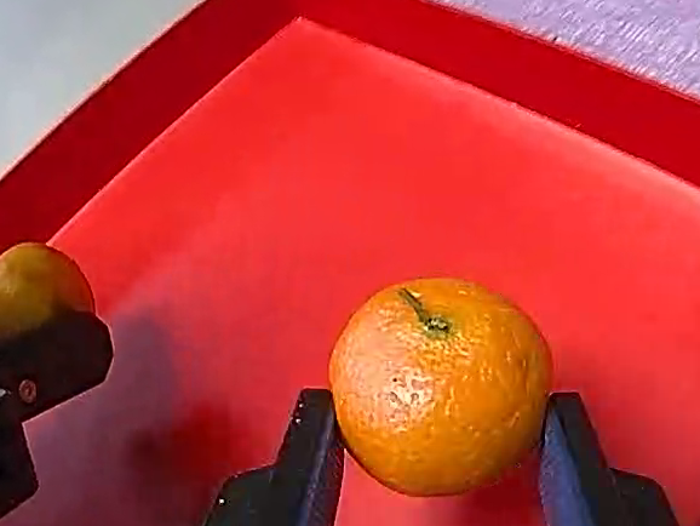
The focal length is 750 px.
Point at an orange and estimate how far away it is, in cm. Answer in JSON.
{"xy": [440, 375], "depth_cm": 10.6}
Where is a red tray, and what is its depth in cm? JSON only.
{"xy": [319, 139], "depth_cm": 24.8}
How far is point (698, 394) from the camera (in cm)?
16.4
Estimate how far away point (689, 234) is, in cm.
19.0
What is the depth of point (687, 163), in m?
0.193
